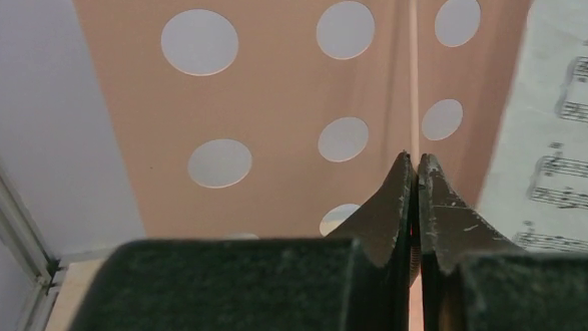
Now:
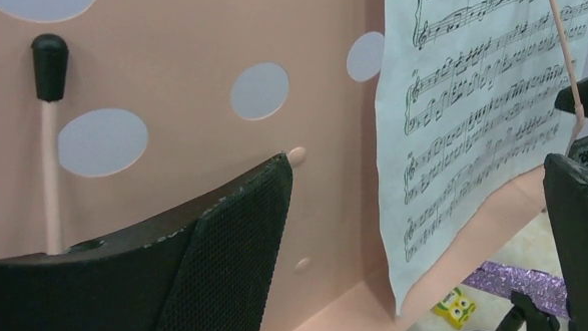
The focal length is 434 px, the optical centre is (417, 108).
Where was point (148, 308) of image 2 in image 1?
on the gripper
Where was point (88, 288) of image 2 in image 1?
on the gripper
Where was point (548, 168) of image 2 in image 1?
on the gripper
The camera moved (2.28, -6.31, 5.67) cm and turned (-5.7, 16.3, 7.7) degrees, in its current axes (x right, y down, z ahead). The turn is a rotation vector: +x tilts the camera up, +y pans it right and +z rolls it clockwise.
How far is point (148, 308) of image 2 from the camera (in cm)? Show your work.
Same point in image 1: it moves with the camera, so can't triangulate
Estimated depth ≈ 7.0 cm
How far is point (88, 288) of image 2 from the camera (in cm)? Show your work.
Same point in image 1: it moves with the camera, so can't triangulate
Estimated depth ≈ 5.7 cm
